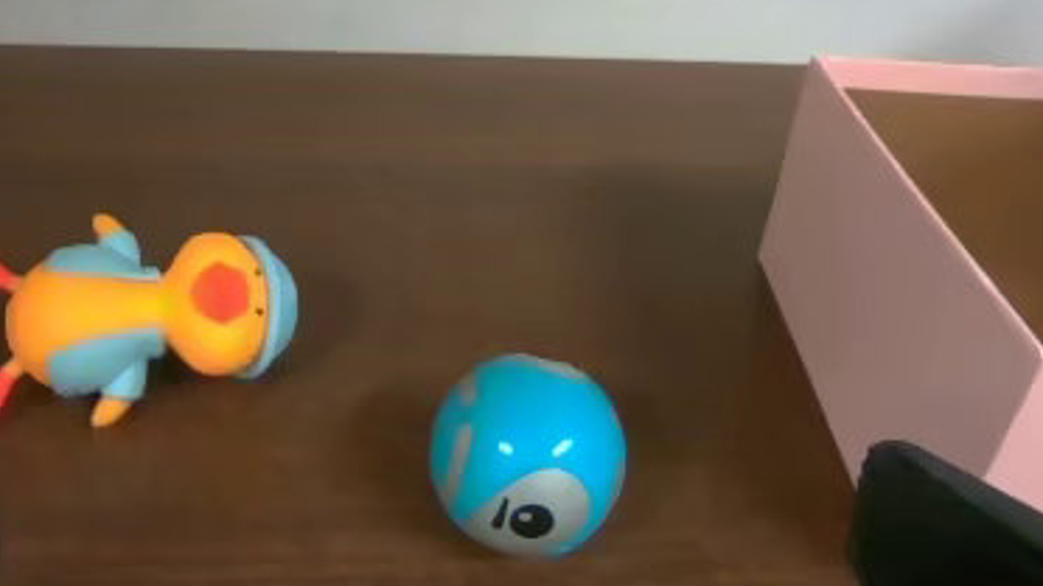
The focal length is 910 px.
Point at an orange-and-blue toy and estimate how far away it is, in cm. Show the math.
Location: (105, 312)
Endpoints: (7, 321), (295, 321)
Span in pixels = 295 − 7 = 288 px
True span ≈ 10.0 cm
Depth = focal length × true span ÷ span in pixels = 910 × 10.0 ÷ 288 = 31.6 cm
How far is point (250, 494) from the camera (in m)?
0.300
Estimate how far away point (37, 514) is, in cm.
29.1
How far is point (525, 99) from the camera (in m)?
0.568
